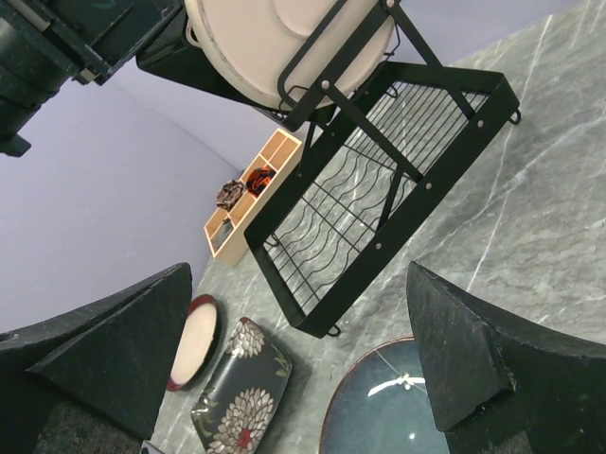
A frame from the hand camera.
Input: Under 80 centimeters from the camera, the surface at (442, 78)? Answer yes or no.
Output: Yes
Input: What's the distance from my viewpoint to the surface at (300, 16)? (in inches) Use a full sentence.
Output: The surface at (300, 16) is at a depth of 13.2 inches.
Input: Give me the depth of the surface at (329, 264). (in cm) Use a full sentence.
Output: From the lens, the surface at (329, 264) is about 59.1 centimeters away.
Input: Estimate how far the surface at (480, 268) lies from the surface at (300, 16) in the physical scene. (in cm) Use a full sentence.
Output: distance from the surface at (300, 16) to the surface at (480, 268) is roughly 31.8 centimeters
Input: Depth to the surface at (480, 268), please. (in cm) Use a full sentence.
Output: The surface at (480, 268) lies at roughly 41.2 centimeters from the camera.
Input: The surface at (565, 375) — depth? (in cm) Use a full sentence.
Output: Along the camera's viewing axis, the surface at (565, 375) is 5.4 centimeters out.
